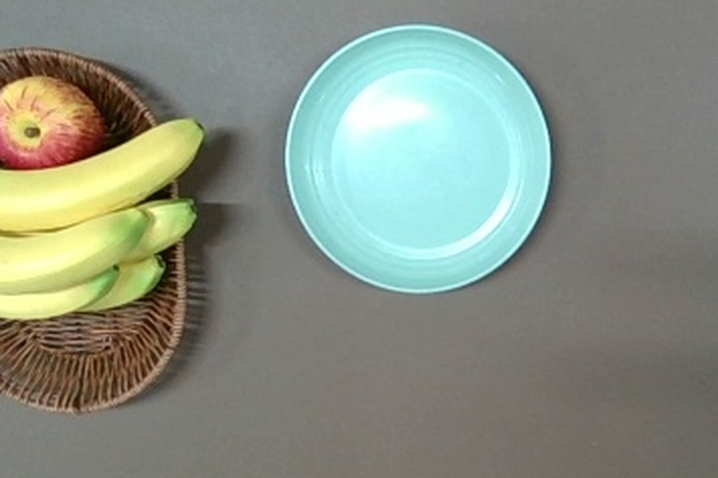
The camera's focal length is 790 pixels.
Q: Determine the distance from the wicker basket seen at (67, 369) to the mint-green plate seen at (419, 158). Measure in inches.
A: 13.1 in
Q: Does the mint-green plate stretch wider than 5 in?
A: yep
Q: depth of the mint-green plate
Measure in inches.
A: 23.7 in
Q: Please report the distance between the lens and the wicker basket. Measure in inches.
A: 24.9 in
